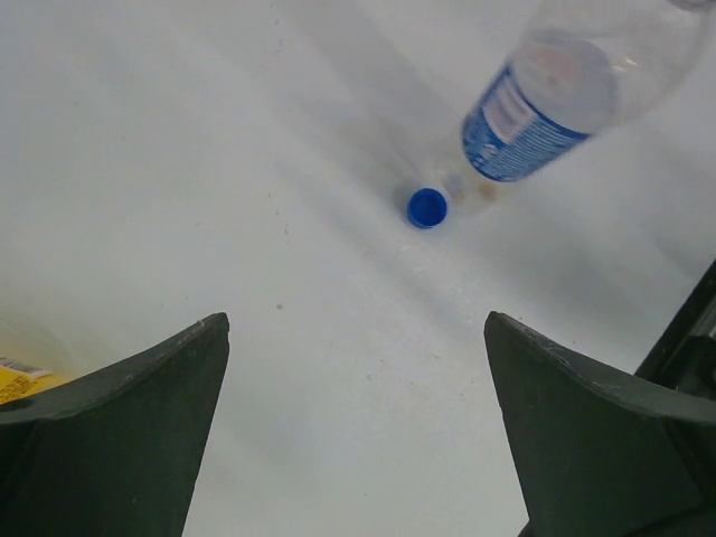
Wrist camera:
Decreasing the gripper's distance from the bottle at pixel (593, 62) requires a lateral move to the right.
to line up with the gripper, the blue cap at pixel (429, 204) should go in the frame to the left.
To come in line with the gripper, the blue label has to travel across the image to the left.
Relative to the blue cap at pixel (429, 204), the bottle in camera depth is closer.
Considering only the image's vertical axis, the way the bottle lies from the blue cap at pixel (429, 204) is up.
